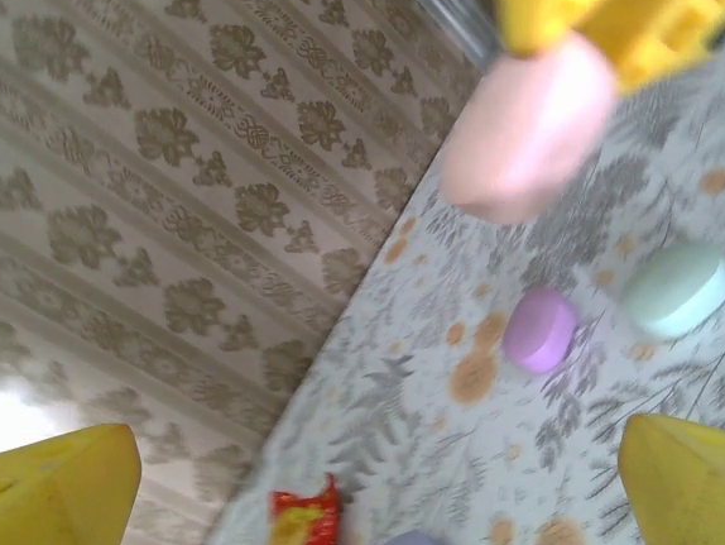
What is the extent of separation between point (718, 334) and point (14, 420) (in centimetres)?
58.4

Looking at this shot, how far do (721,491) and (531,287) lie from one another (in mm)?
338

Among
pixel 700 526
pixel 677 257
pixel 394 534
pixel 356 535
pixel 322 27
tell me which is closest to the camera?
pixel 700 526

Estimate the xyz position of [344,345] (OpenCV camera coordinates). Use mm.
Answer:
(-21, 86, 579)

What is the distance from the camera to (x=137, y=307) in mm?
535

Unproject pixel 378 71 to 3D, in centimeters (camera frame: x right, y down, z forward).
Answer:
(2.2, -28.4, 69.0)

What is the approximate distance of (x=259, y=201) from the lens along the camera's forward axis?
603 mm

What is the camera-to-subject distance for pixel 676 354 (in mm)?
269

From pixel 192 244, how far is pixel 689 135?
48.8 centimetres

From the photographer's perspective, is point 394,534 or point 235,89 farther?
point 235,89

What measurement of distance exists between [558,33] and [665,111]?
0.333 m

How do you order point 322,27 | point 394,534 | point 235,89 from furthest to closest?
point 322,27, point 235,89, point 394,534

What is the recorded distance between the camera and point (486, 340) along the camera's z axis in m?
0.395

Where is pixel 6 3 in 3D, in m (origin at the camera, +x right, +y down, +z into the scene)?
(-0.353, -0.267, 0.484)

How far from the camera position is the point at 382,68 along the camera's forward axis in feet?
2.275

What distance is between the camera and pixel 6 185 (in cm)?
48.2

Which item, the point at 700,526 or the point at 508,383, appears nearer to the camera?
the point at 700,526

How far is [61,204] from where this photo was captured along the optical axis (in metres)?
0.503

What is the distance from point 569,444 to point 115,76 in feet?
1.824

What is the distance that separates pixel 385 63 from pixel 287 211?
267mm

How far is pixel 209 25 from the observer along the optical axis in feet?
1.899

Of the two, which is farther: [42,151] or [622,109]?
[42,151]

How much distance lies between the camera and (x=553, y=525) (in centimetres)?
26.6
